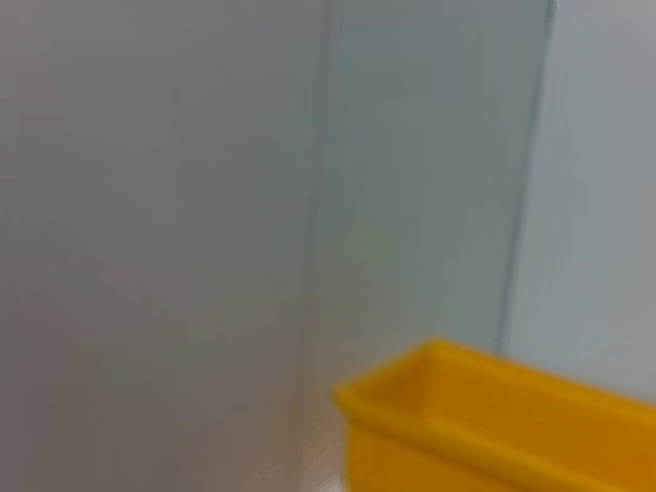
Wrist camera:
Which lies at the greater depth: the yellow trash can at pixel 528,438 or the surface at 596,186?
the surface at 596,186
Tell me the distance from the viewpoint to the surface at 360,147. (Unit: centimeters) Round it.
approximately 53 cm
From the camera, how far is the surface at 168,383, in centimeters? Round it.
approximately 41 cm
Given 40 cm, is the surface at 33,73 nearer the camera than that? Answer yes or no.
yes
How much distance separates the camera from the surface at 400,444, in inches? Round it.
approximately 18 in
